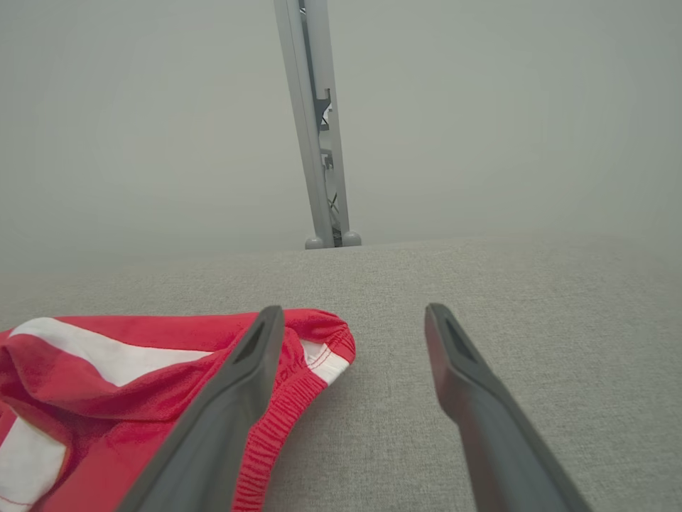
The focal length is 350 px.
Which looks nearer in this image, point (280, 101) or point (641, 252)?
point (641, 252)

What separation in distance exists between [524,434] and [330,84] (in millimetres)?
636

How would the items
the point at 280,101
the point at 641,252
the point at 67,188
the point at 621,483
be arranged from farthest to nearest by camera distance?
1. the point at 67,188
2. the point at 280,101
3. the point at 641,252
4. the point at 621,483

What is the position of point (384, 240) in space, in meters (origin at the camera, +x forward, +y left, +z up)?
(0.750, -0.092, 0.032)

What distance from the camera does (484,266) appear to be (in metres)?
0.35

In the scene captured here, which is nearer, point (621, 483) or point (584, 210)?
point (621, 483)

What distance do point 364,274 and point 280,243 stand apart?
0.42 meters

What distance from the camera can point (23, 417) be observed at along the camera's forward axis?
0.16m

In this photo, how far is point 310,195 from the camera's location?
2.293ft

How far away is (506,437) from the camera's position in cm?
6.1

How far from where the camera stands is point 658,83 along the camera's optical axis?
577 millimetres

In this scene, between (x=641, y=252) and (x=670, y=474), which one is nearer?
(x=670, y=474)

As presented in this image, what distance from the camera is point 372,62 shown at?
589 millimetres

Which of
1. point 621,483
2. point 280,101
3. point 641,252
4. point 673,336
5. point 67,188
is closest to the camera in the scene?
point 621,483

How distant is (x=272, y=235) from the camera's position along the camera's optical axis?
0.74 m

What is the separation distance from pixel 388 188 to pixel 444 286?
40.2cm

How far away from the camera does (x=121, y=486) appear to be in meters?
0.14

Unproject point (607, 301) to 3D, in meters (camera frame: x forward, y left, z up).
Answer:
(0.287, -0.227, -0.038)

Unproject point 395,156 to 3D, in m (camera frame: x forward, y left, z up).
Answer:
(0.662, -0.100, 0.183)

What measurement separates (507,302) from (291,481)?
22.0 cm

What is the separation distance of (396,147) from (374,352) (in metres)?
0.49

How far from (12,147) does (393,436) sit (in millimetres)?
837

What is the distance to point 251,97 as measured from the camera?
612 mm
